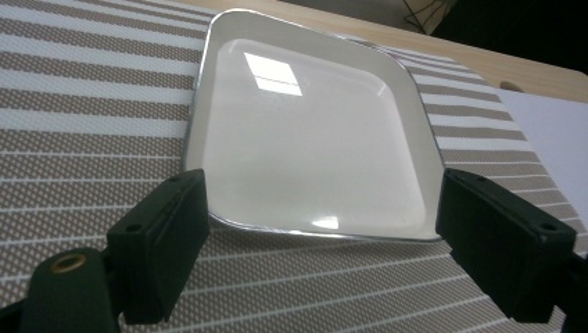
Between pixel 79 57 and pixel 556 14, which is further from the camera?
pixel 556 14

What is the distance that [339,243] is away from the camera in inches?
6.15

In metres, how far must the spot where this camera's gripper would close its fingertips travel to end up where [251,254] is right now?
0.050

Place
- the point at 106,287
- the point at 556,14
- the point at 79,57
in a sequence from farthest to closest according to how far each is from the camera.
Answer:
the point at 556,14, the point at 79,57, the point at 106,287

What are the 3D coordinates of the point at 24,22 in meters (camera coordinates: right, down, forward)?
(-0.142, -0.075, 0.157)

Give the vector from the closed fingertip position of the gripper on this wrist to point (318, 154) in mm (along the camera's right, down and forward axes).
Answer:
(5, -15, 69)

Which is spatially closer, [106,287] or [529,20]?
[106,287]

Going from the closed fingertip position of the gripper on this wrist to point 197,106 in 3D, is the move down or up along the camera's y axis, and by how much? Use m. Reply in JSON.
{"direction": "up", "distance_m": 0.040}

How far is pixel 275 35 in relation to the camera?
0.716ft

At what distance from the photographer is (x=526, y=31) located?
1152mm

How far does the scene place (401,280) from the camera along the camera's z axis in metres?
0.157

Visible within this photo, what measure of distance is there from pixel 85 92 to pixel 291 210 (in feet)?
0.393

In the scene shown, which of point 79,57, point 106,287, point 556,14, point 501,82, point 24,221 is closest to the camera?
point 106,287

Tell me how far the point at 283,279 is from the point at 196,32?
16.6 centimetres

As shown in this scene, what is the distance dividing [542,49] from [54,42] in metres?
1.544

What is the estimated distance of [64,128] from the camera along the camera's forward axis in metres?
0.138

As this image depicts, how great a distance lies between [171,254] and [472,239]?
7.7cm

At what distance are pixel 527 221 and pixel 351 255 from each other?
3.87 inches

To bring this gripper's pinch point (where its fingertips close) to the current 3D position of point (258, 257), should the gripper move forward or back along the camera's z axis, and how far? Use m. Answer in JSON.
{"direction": "forward", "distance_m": 0.025}

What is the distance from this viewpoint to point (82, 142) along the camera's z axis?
0.137m

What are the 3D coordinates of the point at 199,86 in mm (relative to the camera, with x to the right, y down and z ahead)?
(-52, -43, 164)

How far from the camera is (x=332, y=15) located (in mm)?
307

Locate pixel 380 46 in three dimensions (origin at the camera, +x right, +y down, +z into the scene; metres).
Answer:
(0.086, -0.120, 0.299)

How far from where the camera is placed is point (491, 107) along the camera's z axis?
11.25 inches

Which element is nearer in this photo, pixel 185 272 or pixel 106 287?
pixel 106 287

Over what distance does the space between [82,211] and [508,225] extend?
147mm

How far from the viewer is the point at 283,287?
13.5 centimetres
